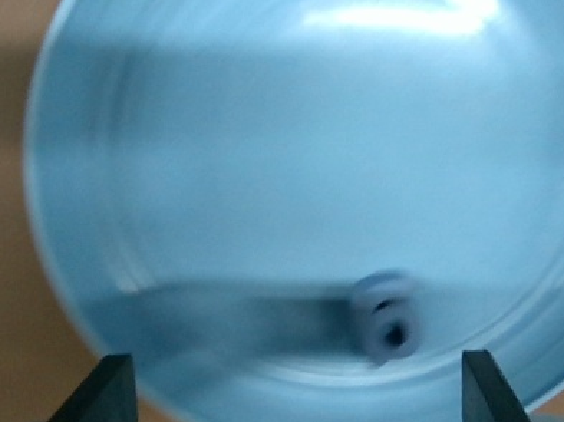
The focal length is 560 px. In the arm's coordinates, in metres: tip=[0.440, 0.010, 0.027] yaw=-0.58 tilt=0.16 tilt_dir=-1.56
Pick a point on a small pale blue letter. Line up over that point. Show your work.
Small pale blue letter: pixel (382, 320)
Spot straight below the gripper: (296, 308)
Gap right in the picture: about 0.029 m
Gap up in the picture: about -0.002 m
Picture right, in the arm's axes = (cos(yaw), sin(yaw)) = (cos(-0.58), sin(-0.58)) = (0.836, -0.548)
Picture up, in the arm's axes = (-sin(yaw), cos(yaw)) = (0.548, 0.836)
Move = gap right * picture right + gap up * picture up = 0.029 * (0.836, -0.548) + (-0.002) * (0.548, 0.836) = (0.023, -0.018) m
Target = tip + move = (0.440, 0.010) + (0.023, -0.018) = (0.463, -0.008) m
Distance to move = sqrt(0.023^2 + (-0.018)^2) = 0.029 m
Already lined up (within 0.02 m)? 0.029 >= 0.02, so no
